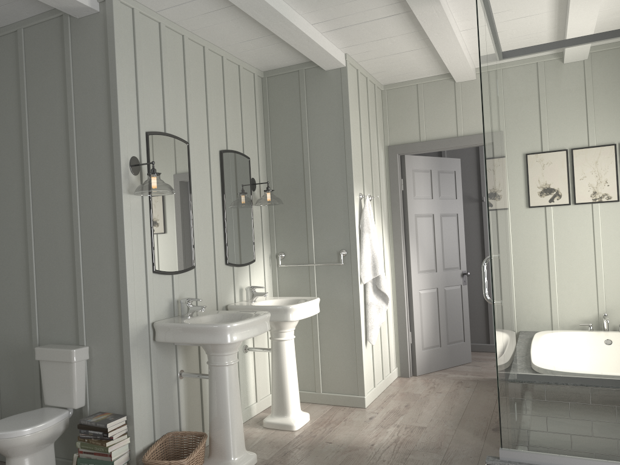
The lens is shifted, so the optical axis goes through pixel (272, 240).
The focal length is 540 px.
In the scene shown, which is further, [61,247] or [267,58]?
[267,58]

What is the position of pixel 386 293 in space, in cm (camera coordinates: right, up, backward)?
(91, -42, -428)

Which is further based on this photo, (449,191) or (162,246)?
(449,191)

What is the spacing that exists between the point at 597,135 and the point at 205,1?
2.28 meters

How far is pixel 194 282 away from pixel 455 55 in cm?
261

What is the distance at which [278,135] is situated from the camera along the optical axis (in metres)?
4.50

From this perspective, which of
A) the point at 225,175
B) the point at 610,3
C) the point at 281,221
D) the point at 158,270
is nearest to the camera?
the point at 610,3

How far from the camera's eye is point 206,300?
365 cm

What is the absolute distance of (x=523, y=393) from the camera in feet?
6.52

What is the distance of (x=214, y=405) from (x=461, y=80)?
353 cm

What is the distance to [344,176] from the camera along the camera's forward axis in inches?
167

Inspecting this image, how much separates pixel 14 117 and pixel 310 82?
2.23 metres

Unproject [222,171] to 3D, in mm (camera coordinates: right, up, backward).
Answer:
(-362, 507, -3882)

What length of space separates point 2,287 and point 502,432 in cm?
301

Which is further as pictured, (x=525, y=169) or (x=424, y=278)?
(x=424, y=278)

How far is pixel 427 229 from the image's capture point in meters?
5.21

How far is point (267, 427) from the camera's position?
3833 millimetres

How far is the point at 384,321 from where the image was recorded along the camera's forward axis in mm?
4347

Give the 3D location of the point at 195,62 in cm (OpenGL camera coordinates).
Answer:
(-53, 123, -367)

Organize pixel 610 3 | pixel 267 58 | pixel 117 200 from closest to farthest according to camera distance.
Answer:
pixel 610 3 < pixel 117 200 < pixel 267 58

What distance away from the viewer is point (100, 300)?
3066 mm

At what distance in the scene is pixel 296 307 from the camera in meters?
3.64

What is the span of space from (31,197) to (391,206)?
10.4ft
